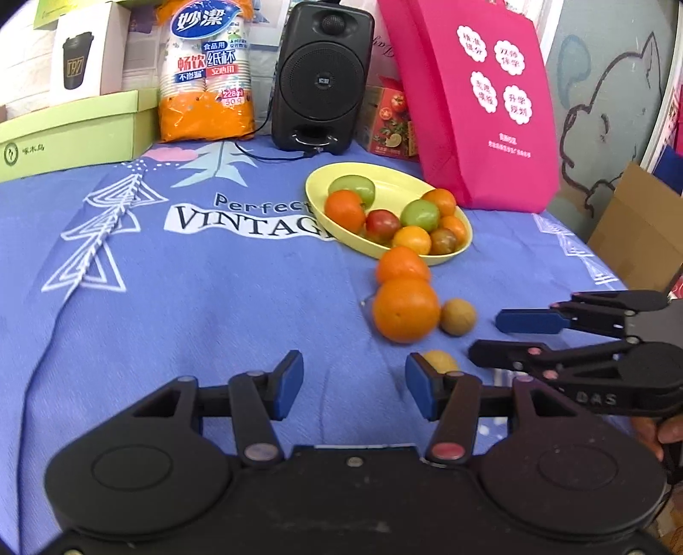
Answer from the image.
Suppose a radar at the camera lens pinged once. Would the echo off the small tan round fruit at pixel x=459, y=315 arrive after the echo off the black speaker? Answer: no
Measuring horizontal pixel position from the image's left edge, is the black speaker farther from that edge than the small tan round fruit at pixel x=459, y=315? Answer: no
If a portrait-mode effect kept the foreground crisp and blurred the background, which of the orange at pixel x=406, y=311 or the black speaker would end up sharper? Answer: the orange
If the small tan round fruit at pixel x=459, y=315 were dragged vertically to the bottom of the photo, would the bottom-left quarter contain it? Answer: no
